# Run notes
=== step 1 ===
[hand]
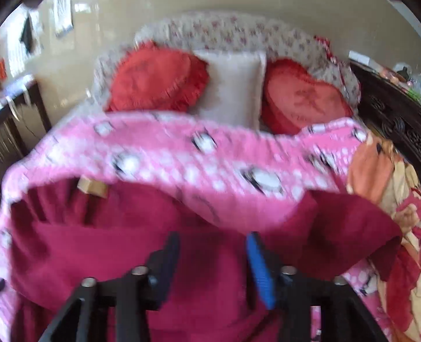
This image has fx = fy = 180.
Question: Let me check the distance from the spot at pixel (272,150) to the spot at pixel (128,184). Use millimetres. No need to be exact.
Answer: 216 millimetres

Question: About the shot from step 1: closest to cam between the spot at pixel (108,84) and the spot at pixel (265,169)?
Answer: the spot at pixel (265,169)

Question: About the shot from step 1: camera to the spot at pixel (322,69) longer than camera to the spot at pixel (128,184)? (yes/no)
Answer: yes

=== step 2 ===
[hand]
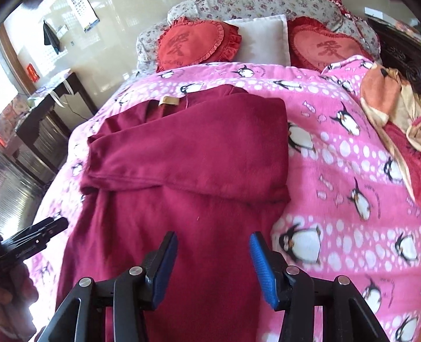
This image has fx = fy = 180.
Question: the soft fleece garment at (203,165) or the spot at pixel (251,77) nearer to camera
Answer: the soft fleece garment at (203,165)

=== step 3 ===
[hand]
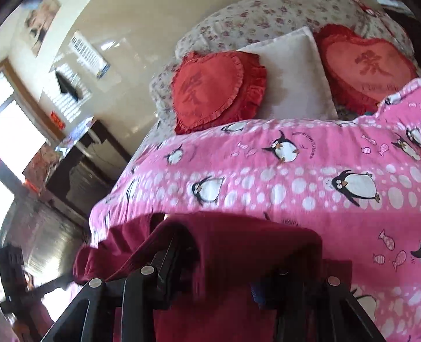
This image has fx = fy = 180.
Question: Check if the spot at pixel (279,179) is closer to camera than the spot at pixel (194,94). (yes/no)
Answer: yes

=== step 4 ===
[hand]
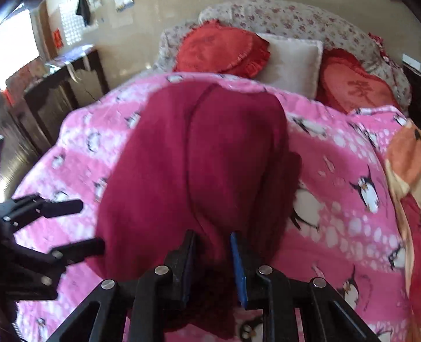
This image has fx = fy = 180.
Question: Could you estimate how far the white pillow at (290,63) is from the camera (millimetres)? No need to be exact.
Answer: 519 millimetres

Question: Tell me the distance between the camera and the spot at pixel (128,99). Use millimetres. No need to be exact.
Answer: 337 millimetres

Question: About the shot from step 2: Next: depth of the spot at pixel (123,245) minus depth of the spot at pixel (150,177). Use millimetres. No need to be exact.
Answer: -46 millimetres

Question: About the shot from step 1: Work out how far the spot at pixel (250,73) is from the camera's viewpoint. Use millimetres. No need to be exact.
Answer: 579 millimetres

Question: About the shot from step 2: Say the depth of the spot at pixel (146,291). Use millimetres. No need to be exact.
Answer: 60 millimetres

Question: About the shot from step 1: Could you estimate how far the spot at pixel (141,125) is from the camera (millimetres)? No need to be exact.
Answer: 304 millimetres

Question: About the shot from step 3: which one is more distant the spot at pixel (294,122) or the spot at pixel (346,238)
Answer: the spot at pixel (294,122)

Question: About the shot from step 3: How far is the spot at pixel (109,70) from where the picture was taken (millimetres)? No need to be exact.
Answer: 1073 millimetres

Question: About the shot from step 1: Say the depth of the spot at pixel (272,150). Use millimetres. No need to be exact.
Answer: 273 millimetres

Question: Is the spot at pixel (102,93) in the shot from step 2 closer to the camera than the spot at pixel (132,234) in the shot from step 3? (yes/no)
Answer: no

